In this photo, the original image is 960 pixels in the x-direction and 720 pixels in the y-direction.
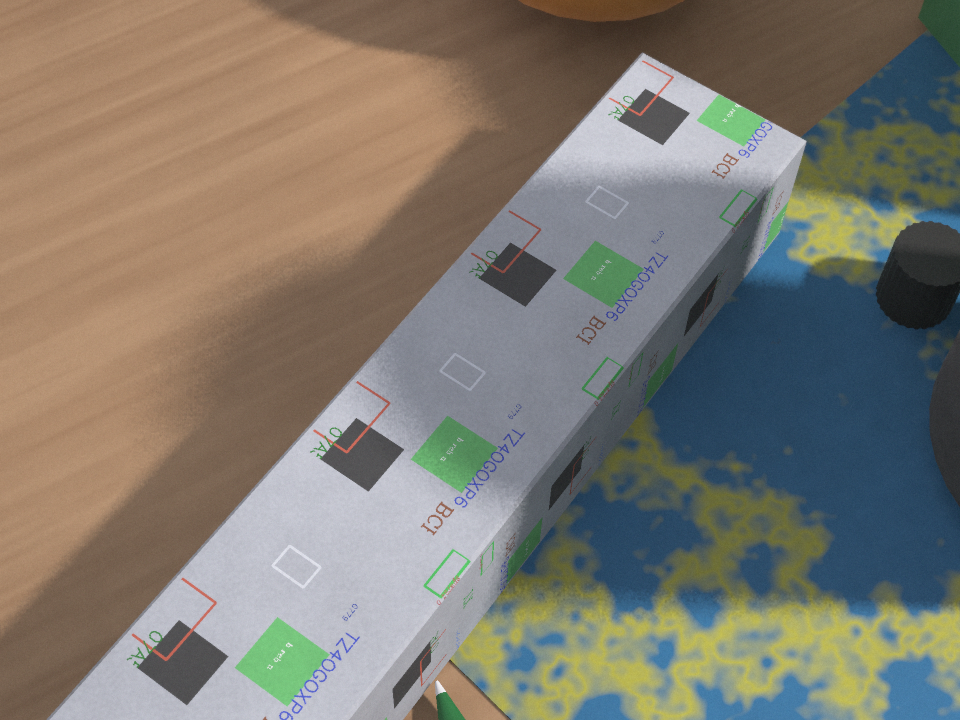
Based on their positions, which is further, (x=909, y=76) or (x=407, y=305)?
(x=909, y=76)

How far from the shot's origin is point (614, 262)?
332 mm

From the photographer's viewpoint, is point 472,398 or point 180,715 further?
point 472,398

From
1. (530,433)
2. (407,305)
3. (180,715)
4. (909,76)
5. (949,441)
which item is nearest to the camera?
(180,715)

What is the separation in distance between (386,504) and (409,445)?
0.013m

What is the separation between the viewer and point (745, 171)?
0.344 metres

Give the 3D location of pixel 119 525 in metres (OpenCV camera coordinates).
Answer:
(-0.076, 0.035, 0.339)

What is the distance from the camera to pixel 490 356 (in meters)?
0.320

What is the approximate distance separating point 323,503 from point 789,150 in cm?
12.9

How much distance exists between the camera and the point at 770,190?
34.5 cm

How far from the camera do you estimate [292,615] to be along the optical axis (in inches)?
11.44

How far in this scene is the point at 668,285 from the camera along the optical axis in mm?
329

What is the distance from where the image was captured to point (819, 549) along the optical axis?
0.338 metres

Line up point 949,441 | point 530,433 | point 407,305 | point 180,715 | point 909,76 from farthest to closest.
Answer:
point 909,76, point 407,305, point 949,441, point 530,433, point 180,715

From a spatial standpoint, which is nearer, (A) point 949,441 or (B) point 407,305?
(A) point 949,441

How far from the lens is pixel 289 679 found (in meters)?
0.284

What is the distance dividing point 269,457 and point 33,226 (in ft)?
0.280

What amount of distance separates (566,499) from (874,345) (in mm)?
83

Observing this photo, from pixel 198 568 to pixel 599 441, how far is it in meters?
0.088

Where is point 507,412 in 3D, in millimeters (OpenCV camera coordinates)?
(5, 10, 313)

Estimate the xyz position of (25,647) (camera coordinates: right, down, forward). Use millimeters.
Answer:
(-92, 58, 325)

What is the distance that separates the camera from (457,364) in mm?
318

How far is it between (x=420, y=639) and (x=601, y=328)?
7.3 cm
